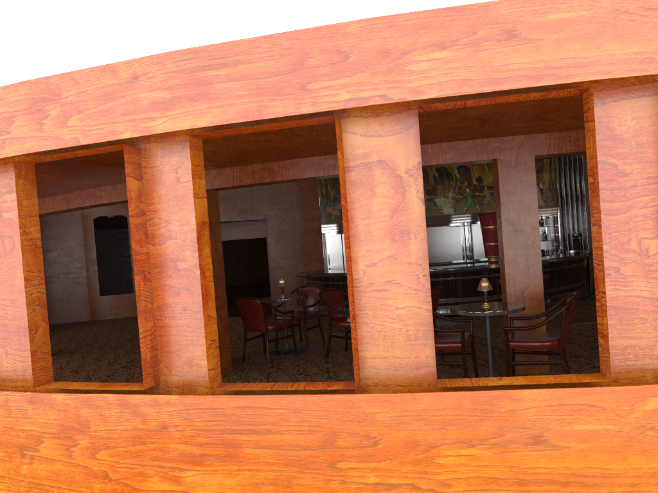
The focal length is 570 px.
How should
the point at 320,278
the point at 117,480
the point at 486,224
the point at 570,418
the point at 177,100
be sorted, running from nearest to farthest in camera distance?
the point at 570,418, the point at 177,100, the point at 117,480, the point at 486,224, the point at 320,278

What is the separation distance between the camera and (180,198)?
11.1 ft

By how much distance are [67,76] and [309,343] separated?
527 centimetres

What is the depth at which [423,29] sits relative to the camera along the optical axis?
2.81 m

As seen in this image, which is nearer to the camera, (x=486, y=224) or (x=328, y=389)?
(x=328, y=389)

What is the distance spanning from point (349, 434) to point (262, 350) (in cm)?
476

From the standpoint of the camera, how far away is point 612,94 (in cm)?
290

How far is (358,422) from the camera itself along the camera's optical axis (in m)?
2.95

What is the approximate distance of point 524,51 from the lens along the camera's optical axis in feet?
8.98

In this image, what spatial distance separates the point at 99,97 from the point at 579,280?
12.5 metres

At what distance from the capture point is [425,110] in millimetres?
3012

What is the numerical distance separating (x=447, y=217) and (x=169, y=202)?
12.2 meters

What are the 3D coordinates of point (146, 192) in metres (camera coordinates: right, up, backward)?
(-1.10, 0.38, -3.44)

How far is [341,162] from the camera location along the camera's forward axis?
3052 millimetres

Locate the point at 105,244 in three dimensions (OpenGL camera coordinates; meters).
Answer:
(-8.89, 0.40, -22.68)

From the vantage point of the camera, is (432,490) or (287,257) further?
(287,257)

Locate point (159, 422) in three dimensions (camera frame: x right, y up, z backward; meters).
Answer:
(-0.97, -0.96, -3.24)

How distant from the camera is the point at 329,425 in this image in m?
2.98

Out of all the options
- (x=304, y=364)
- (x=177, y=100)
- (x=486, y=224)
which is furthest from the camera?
(x=486, y=224)

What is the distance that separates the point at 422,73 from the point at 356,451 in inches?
76.8

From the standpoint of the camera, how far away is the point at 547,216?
49.1 ft

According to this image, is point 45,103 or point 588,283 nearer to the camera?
point 45,103

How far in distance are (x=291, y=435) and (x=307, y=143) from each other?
2.67m
